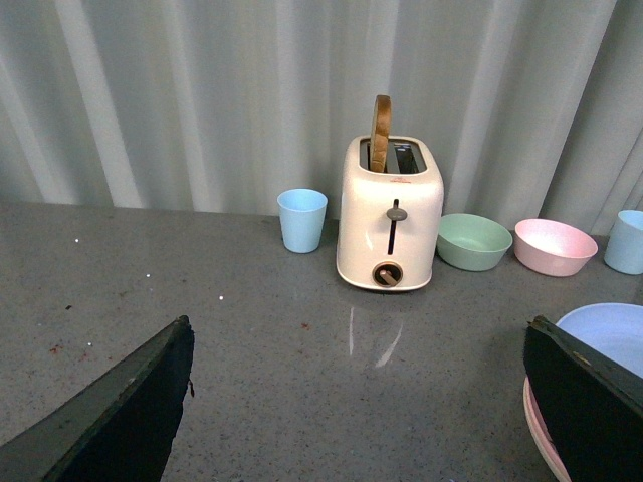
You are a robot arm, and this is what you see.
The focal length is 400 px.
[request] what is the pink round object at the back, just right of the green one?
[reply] a pink bowl
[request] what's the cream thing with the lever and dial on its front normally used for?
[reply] It's used for browning slices of bread with heat.
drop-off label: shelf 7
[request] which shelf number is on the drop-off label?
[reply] The drop-off label says shelf 7.
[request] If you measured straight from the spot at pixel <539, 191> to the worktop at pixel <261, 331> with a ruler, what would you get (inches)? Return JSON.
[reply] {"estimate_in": 20.2}
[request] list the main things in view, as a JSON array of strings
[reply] ["toaster", "bread slice", "blue cups", "green bowl", "pink bowl", "stacked plates", "table", "curtain"]
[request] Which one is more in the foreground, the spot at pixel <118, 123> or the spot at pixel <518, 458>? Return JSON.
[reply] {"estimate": "spot at pixel <518, 458>"}
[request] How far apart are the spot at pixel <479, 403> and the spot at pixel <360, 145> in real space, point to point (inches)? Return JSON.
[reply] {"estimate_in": 15.3}
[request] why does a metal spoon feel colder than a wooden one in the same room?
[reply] Metal conducts heat away from your hand faster than wood does.
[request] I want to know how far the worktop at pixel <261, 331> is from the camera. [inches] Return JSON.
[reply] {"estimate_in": 19.4}
